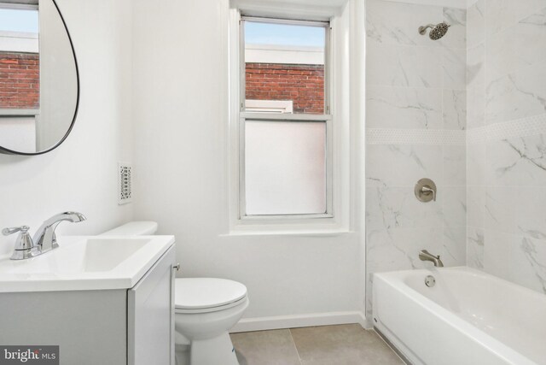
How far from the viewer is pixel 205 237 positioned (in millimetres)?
1907

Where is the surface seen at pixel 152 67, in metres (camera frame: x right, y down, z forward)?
(-0.78, -0.74, 1.87)

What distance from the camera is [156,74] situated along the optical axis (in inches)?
73.8

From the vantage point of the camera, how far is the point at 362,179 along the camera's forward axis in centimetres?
202

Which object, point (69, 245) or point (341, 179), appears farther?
point (341, 179)

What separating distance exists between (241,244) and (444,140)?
162cm

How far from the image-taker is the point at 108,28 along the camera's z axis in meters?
1.53

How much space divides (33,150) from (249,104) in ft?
4.56

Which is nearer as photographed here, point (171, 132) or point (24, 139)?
point (24, 139)

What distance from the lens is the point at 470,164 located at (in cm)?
209

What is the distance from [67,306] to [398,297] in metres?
1.62

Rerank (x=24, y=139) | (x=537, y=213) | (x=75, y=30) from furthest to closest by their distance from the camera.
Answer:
(x=537, y=213), (x=75, y=30), (x=24, y=139)

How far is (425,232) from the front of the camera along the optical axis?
2076mm

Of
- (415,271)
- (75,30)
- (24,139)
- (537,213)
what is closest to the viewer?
(24,139)

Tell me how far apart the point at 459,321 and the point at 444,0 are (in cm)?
210

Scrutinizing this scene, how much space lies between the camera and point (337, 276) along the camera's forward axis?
6.67 feet

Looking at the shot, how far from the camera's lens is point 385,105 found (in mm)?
2016

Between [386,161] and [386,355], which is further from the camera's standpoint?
[386,161]

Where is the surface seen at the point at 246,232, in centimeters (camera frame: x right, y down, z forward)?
(-18, 34, 200)

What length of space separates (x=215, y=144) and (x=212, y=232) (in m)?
0.58

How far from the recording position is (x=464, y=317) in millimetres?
1881

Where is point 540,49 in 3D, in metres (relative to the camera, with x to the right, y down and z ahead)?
(1.52, -0.76, 1.66)

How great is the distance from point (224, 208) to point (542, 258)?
188cm
